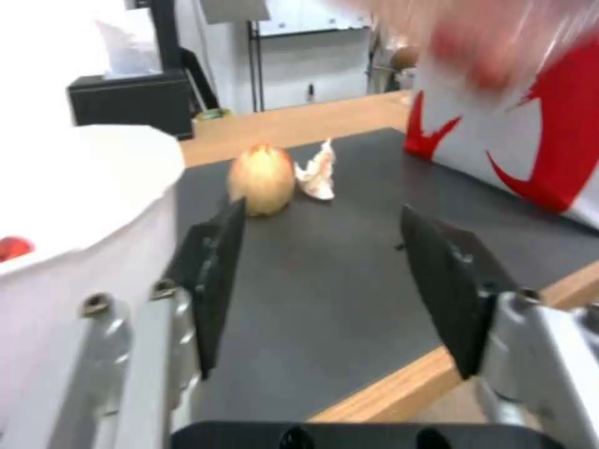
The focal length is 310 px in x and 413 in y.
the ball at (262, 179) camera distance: 345 mm
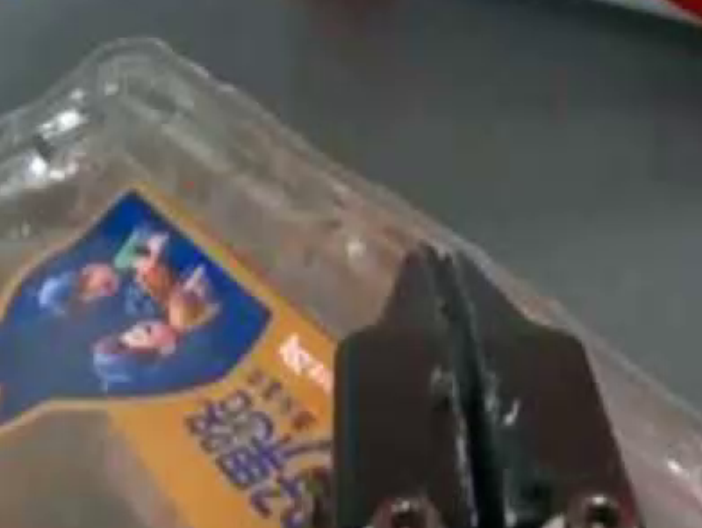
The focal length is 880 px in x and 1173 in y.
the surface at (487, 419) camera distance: 112 mm
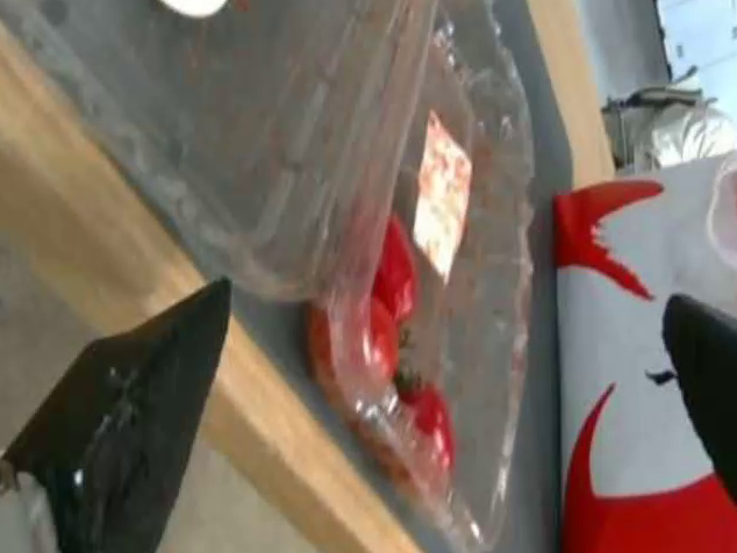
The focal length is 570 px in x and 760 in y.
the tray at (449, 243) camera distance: 223 mm
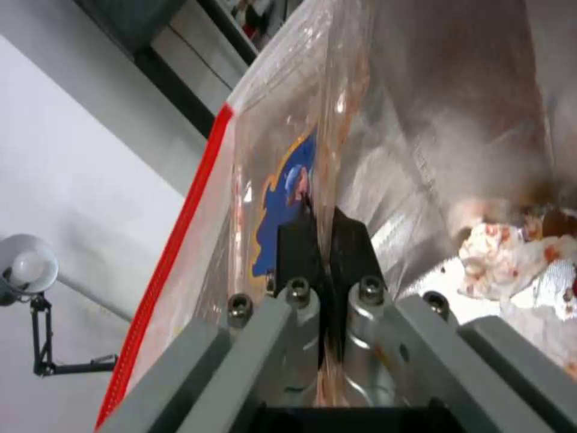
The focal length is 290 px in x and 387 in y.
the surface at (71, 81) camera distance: 642 mm
